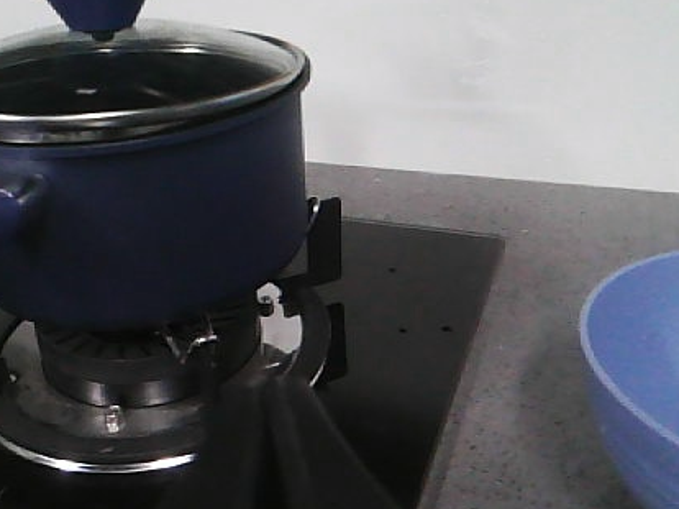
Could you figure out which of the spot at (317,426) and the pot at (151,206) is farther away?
pot at (151,206)
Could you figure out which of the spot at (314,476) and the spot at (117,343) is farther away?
spot at (117,343)
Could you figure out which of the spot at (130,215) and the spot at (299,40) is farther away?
spot at (299,40)
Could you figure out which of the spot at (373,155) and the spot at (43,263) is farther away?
spot at (373,155)
